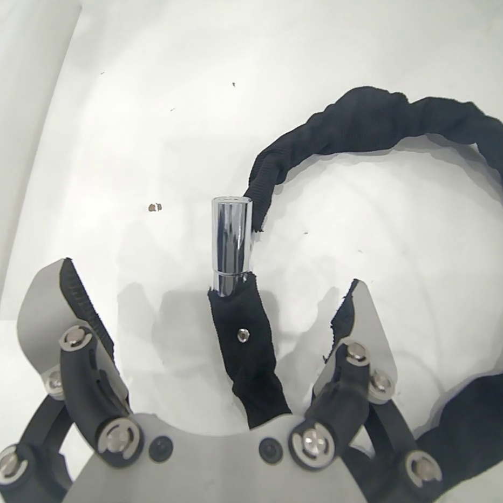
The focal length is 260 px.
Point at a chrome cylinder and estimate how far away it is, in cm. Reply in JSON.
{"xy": [233, 242], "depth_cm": 11.6}
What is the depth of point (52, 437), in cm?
7.4
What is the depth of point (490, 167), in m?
0.14
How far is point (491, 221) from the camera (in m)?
0.13
